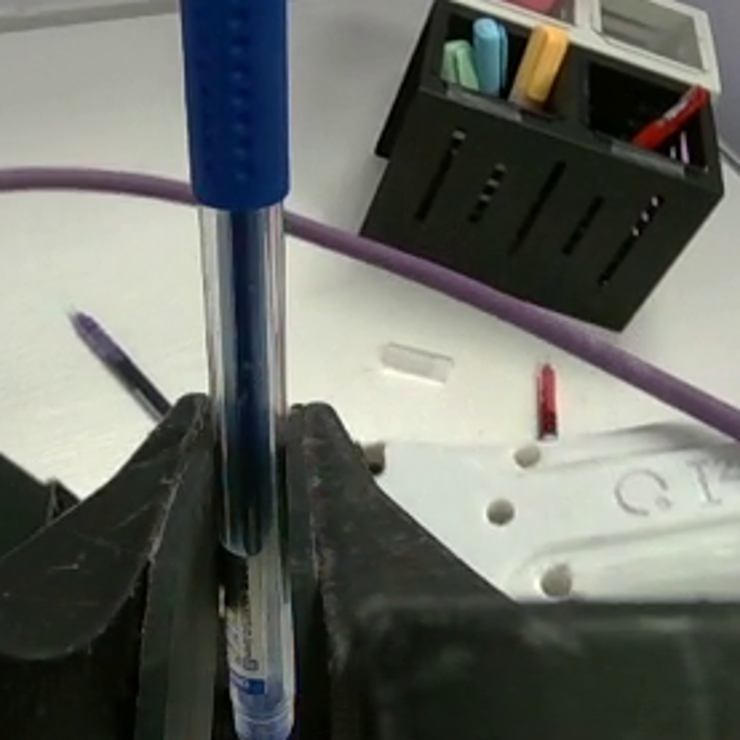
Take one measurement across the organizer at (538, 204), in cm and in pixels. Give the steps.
Actual size ≈ 19.2 cm
Edges: (408, 73), (720, 198)
Size in pixels = sqrt((720 - 408)^2 + (198 - 73)^2) = 336 px
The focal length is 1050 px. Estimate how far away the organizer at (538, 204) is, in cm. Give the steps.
Distance = focal length * actual size / size in pixels = 1050 * 19.2 / 336 = 60.0 cm
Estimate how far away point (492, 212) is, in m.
0.63
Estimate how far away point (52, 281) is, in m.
0.59
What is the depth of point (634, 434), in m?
0.26
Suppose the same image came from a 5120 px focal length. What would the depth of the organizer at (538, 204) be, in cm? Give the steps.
Distance = focal length * actual size / size in pixels = 5120 * 19.2 / 336 = 292.6 cm
